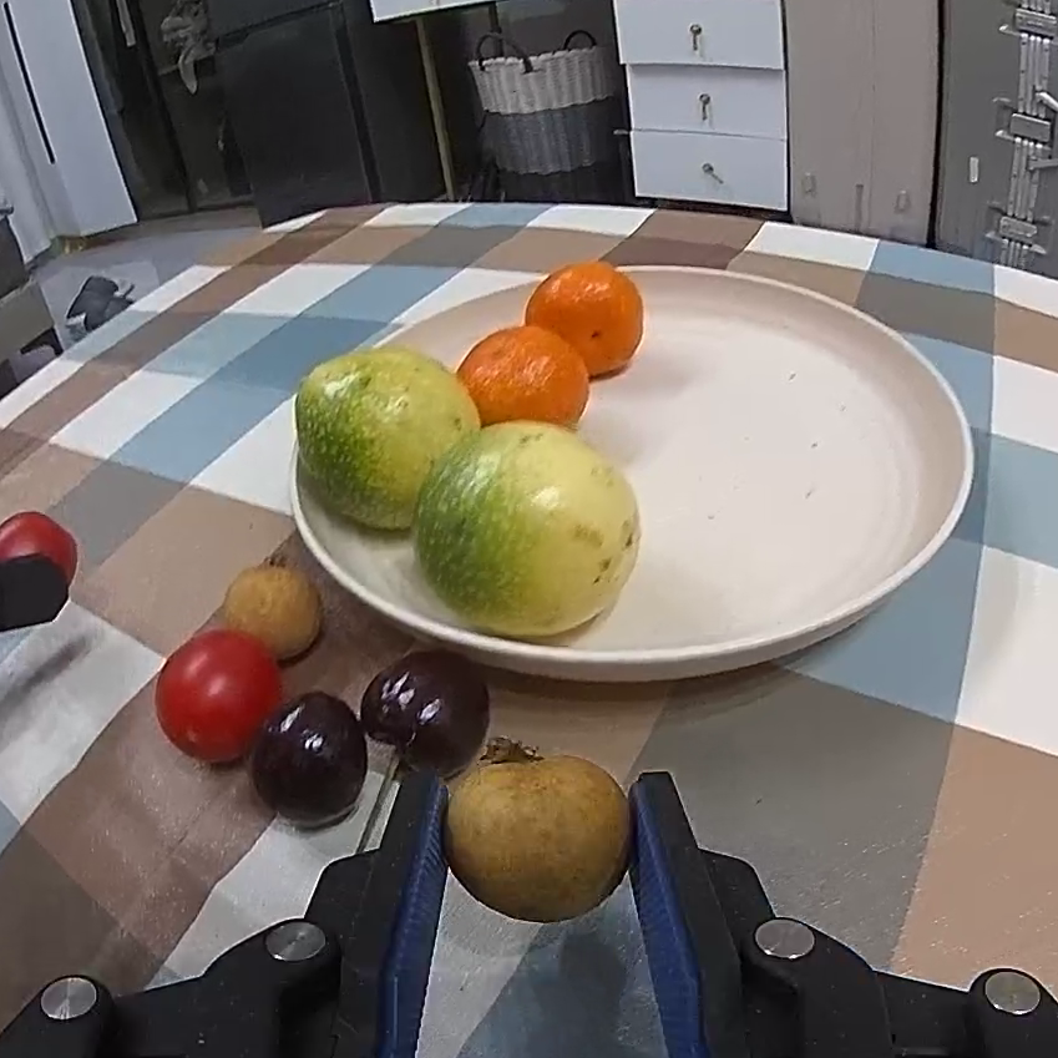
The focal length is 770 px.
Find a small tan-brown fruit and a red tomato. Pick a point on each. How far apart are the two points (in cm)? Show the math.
Small tan-brown fruit: at (272, 607), depth: about 17.7 cm
Red tomato: at (218, 694), depth: about 15.6 cm
Offset in the image plane: about 2.0 cm
Depth offset = 17.7 - 15.6 = 2.1 cm
Straight-line distance = sqrt(offset in the image plane^2 + depth offset^2) = sqrt(2.0^2 + 2.1^2) = 2.9 cm
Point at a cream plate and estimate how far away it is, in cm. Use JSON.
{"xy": [849, 445], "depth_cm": 21.9}
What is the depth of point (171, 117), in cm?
194.4
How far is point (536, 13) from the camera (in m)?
1.62
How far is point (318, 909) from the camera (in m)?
0.09
